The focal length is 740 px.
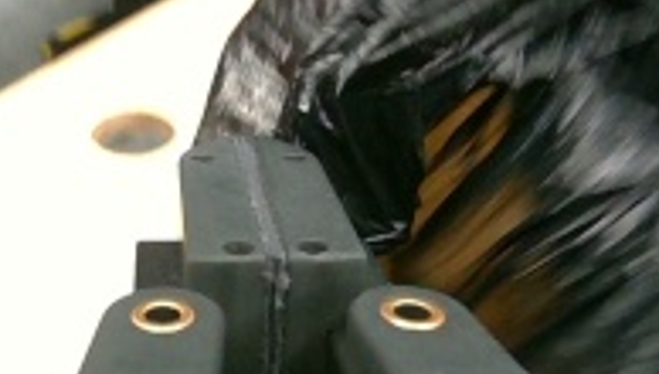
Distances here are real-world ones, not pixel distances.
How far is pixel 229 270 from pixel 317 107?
0.056 m

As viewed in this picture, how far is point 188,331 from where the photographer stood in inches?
2.90

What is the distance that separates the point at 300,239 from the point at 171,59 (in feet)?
1.341

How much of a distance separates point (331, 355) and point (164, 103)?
373 millimetres

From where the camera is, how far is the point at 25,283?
1.051 feet

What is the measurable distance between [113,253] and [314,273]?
0.902ft

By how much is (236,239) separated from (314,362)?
0.059 feet

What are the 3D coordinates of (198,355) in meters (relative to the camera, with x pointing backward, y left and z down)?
(-0.070, 0.013, 0.016)

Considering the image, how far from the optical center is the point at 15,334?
0.298 meters

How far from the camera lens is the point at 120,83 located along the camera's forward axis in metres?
0.452

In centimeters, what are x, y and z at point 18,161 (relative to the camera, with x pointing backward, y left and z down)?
(-38.3, 17.0, -1.4)

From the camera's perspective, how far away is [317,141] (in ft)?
0.447

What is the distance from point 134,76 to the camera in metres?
0.458

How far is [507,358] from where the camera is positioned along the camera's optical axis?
0.244ft

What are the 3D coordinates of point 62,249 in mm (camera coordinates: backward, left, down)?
(-340, 128, 30)

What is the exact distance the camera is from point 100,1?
1779mm

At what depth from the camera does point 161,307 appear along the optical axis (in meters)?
0.078
